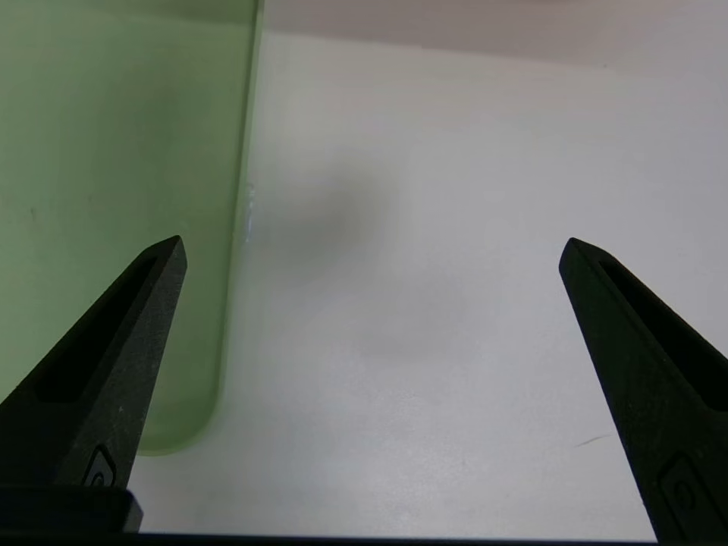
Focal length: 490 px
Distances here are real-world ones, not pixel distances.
As the crow flies, the spot at pixel (280, 389) to the spot at pixel (686, 29) is 310 millimetres.
Depth-wise, of the spot at pixel (686, 29) and the spot at pixel (39, 343), the nearer is the spot at pixel (39, 343).
The distance from the spot at pixel (428, 478) to the spot at pixel (39, 343) is 213 millimetres.
The distance between the camera and the spot at pixel (354, 258) comes out to 264 millimetres.
The spot at pixel (400, 48) has a depth from the camera of 275 millimetres.
The real-world distance between the spot at pixel (215, 83) and the spot at pixel (400, 48) is approximately 104 millimetres.
